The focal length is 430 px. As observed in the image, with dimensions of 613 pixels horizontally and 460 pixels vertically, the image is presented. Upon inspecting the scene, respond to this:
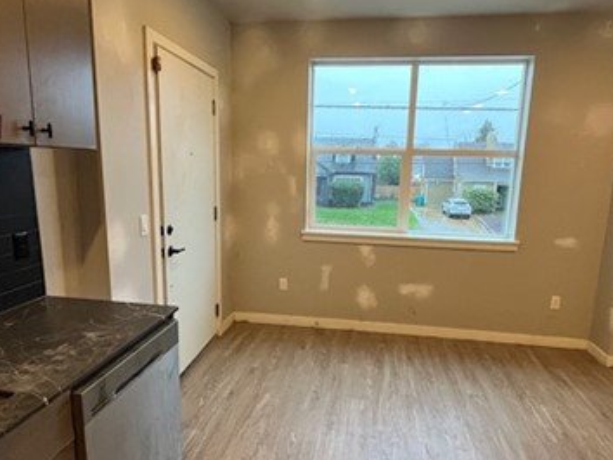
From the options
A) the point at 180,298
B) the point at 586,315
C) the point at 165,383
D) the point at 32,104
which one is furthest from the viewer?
the point at 586,315

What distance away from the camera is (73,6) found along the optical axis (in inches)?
62.1

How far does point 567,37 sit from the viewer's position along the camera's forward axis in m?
3.21

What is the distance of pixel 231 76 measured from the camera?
366 cm

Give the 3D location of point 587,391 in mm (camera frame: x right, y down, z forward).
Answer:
(1897, 1095, 2855)

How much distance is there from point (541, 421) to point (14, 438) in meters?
2.65

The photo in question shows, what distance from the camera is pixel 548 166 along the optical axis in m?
3.37

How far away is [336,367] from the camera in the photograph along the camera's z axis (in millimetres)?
3161

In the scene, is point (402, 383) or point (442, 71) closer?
point (402, 383)

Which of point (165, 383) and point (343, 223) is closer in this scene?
point (165, 383)

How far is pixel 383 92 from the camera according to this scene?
364cm

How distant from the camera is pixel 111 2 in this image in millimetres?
2053

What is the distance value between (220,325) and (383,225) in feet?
5.44

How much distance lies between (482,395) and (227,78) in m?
3.05

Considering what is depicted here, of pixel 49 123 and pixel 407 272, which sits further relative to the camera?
pixel 407 272

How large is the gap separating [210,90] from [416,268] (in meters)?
2.18

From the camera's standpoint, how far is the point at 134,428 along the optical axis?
1.47m

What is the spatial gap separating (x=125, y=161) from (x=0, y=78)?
36.6 inches

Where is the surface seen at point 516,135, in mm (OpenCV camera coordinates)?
(1698, -755, 3486)

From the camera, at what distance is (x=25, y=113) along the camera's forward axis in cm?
137

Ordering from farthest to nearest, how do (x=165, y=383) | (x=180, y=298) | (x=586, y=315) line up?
(x=586, y=315)
(x=180, y=298)
(x=165, y=383)

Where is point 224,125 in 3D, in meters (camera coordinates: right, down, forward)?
(-0.67, -0.85, 3.57)

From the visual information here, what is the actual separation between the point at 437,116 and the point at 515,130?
63 cm
